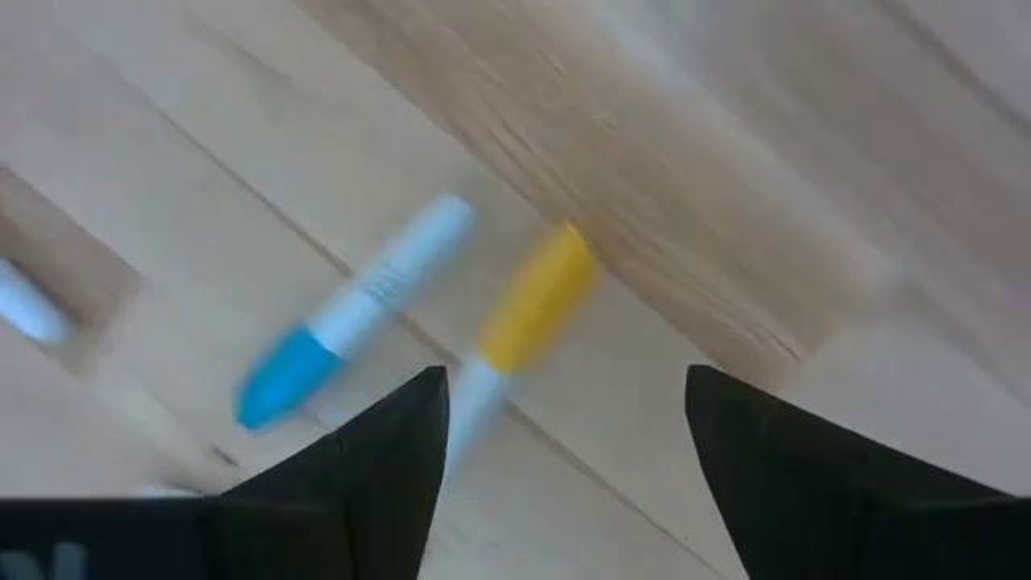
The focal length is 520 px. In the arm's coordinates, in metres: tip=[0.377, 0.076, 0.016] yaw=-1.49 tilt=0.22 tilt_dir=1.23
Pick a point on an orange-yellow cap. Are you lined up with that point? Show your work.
Orange-yellow cap: at (550, 289)
Where the gripper would land: (576, 344)
Error right in the picture ≈ -0.006 m
Error up in the picture ≈ 0.015 m
Picture right, in the arm's axes = (cos(yaw), sin(yaw)) = (cos(-1.49), sin(-1.49)) = (0.081, -0.997)
Picture up, in the arm's axes = (-sin(yaw), cos(yaw)) = (0.997, 0.081)
Move = error right × picture right + error up × picture up = -0.006 × (0.081, -0.997) + 0.015 × (0.997, 0.081) = (0.014, 0.007) m
New position = tip + move = (0.377, 0.076) + (0.014, 0.007) = (0.391, 0.083) m
Distance to move = √(0.014² + 0.007²) = 0.016 m
Lined up (within 0.02 m)? 0.016 < 0.02, so yes
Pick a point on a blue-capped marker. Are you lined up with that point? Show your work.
Blue-capped marker: at (310, 355)
Where the gripper would land: (576, 344)
Error right in the picture ≈ -0.066 m
Error up in the picture ≈ -0.004 m
Picture right, in the arm's axes = (cos(yaw), sin(yaw)) = (cos(-1.49), sin(-1.49)) = (0.081, -0.997)
Picture up, in the arm's axes = (-sin(yaw), cos(yaw)) = (0.997, 0.081)
Move = error right × picture right + error up × picture up = -0.066 × (0.081, -0.997) + (-0.004) × (0.997, 0.081) = (-0.009, 0.065) m
New position = tip + move = (0.377, 0.076) + (-0.009, 0.065) = (0.368, 0.141) m
Distance to move = √((-0.009)² + 0.065²) = 0.066 m
Lined up (within 0.02 m)? 0.066 ≥ 0.02, so no
